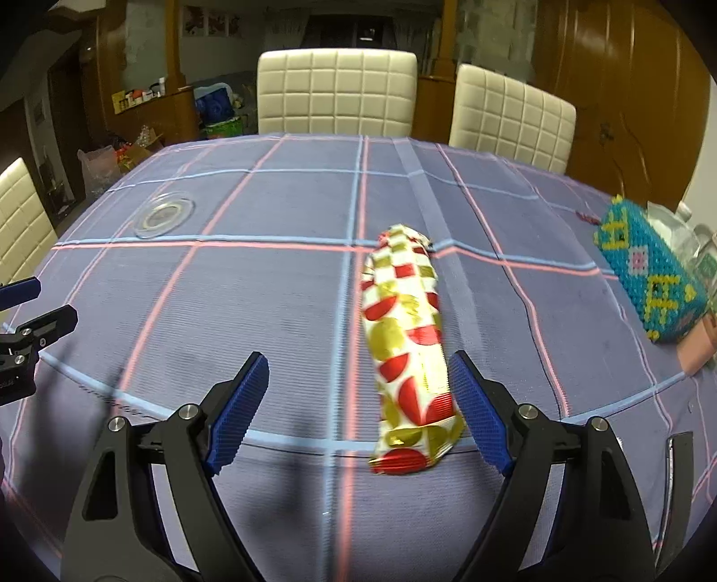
- i need the depth for the long crinkled snack wrapper at (410, 344)
(in millimeters)
- 134mm
- Depth difference? the spot at (434, 280) vs. the spot at (268, 481). (in millimeters)
- 55mm
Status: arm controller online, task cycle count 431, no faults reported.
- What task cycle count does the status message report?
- The reported task cycle count is 431.
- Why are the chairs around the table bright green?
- The chairs are actually cream-coloured, not bright green.
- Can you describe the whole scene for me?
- A table with a checked cloth fills most of the view, with a shiny patterned package lying between the gripper's fingers. A clear round item sits to the left and a beaded container stands on the right. Padded chairs surround the table, with wooden furnishings and a cluttered room behind them.
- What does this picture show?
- It shows a gripper reaching toward a long, shiny wrapped item on a cloth-covered dining table.
- camera to the tablecloth at (278, 286) distance pls
(in millimeters)
- 207mm
